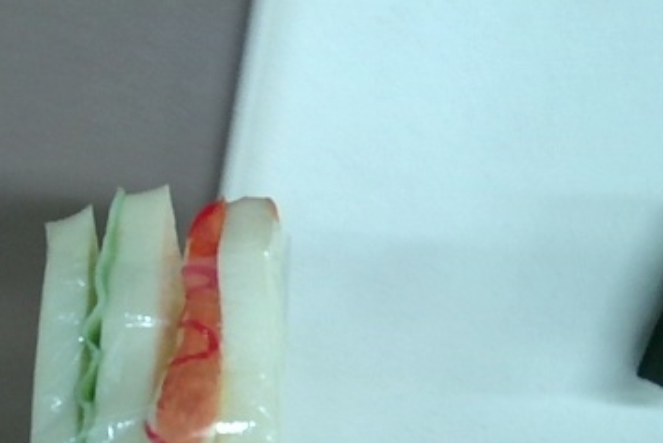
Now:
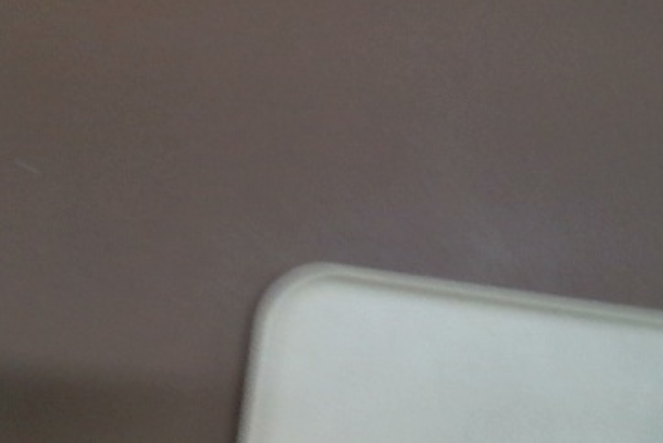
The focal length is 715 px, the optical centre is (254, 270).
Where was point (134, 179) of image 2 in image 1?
out of view
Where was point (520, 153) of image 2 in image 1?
out of view
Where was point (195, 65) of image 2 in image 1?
out of view
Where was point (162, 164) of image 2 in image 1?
out of view
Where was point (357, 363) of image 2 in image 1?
out of view
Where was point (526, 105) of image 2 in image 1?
out of view
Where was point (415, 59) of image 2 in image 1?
out of view
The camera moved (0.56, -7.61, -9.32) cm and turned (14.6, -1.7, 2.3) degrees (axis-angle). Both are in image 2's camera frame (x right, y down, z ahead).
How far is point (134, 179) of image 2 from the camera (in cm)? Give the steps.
Same point in image 1: out of view, so can't triangulate
Depth: about 35.4 cm
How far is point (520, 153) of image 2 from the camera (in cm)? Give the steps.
Same point in image 1: out of view, so can't triangulate
Depth: about 36.4 cm
